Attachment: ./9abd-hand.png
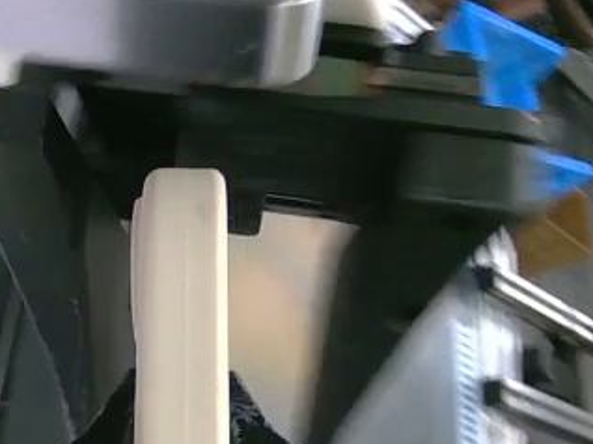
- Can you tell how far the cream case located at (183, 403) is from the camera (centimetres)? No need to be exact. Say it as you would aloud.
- nine centimetres
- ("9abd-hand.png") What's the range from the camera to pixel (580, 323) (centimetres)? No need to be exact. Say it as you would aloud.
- ninety-four centimetres
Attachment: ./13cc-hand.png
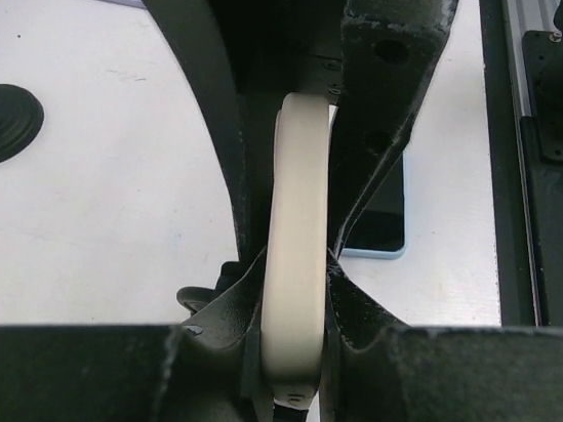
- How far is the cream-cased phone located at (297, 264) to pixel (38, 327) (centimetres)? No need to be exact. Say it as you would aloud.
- six centimetres
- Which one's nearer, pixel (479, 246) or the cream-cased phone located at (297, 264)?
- the cream-cased phone located at (297, 264)
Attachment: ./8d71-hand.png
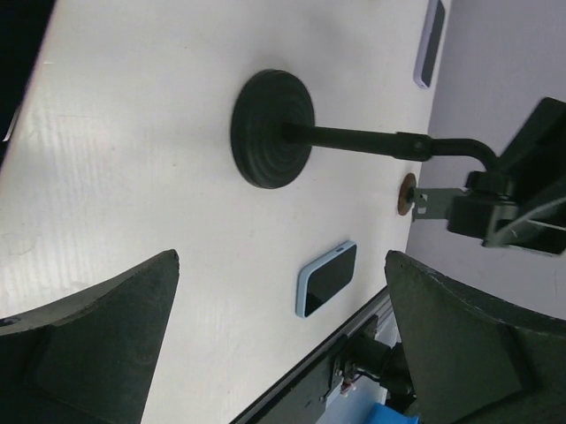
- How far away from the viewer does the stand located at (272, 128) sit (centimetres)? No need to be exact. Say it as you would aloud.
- thirty-two centimetres
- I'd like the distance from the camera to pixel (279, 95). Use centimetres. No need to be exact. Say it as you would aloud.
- thirty-two centimetres
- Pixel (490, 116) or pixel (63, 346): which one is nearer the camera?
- pixel (63, 346)
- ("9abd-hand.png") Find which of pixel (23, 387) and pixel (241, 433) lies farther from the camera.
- pixel (23, 387)
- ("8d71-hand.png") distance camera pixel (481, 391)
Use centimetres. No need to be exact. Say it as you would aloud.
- eight centimetres
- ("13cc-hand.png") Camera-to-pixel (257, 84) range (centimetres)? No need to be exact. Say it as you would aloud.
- twelve centimetres
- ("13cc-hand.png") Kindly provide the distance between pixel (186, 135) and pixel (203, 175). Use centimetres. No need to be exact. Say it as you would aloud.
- six centimetres
